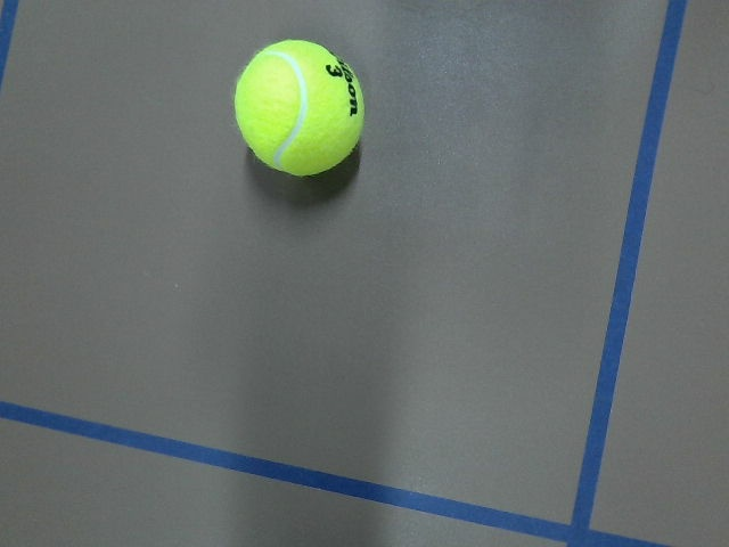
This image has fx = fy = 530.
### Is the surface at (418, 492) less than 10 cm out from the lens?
nope

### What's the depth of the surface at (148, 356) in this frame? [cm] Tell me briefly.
The surface at (148, 356) is at a depth of 32.1 cm.

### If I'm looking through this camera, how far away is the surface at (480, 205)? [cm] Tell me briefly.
In camera coordinates, the surface at (480, 205) has a depth of 30.7 cm.

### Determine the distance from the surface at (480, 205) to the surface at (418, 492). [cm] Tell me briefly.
Straight-line distance, the surface at (480, 205) to the surface at (418, 492): 17.1 cm.

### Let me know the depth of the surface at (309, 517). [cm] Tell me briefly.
The surface at (309, 517) has a depth from the camera of 31.0 cm.

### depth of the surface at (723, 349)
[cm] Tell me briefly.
The range from the camera to the surface at (723, 349) is 29.3 cm.

